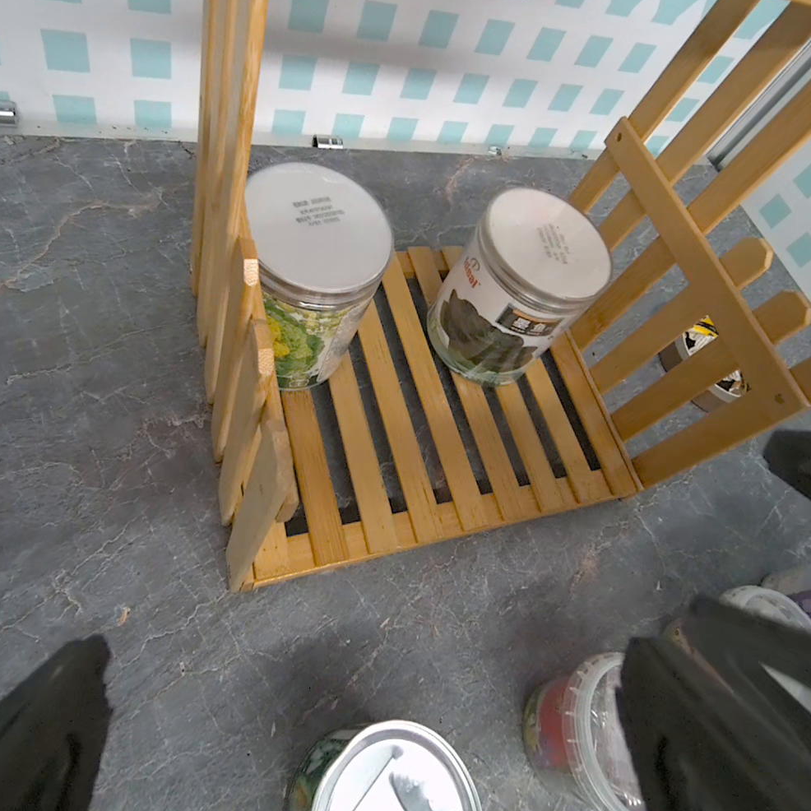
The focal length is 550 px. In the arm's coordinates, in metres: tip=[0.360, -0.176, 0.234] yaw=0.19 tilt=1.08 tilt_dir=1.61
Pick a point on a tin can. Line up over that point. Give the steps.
Tin can: at (380, 797)
Where the gripper would land: (237, 729)
Error right in the image ≈ 0.055 m
Error up in the image ≈ -0.024 m
Image right, in the arm's axes = (cos(yaw), sin(yaw)) = (cos(0.19), sin(0.19)) = (0.982, 0.189)
Image up, in the arm's axes = (-sin(yaw), cos(yaw)) = (-0.189, 0.982)
Move = error right × image right + error up × image up = 0.055 × (0.982, 0.189) + (-0.024) × (-0.189, 0.982) = (0.059, -0.013) m
Target = tip + move = (0.360, -0.176) + (0.059, -0.013) = (0.419, -0.189) m
Distance to move = √(0.059² + (-0.013)²) = 0.060 m
Lined up before the move (within 0.02 m)? 0.060 ≥ 0.02, so no
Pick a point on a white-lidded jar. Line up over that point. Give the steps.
White-lidded jar: at (320, 224)
Where the gripper would land: (237, 729)
Error right in the image ≈ 0.007 m
Error up in the image ≈ 0.205 m
Image right, in the arm's axes = (cos(yaw), sin(yaw)) = (cos(0.19), sin(0.19)) = (0.982, 0.189)
Image up, in the arm's axes = (-sin(yaw), cos(yaw)) = (-0.189, 0.982)
Move = error right × image right + error up × image up = 0.007 × (0.982, 0.189) + 0.205 × (-0.189, 0.982) = (-0.032, 0.203) m
Target = tip + move = (0.360, -0.176) + (-0.032, 0.203) = (0.328, 0.027) m
Distance to move = √((-0.032)² + 0.203²) = 0.206 m
Lined up before the move (within 0.02 m)? 0.206 ≥ 0.02, so no
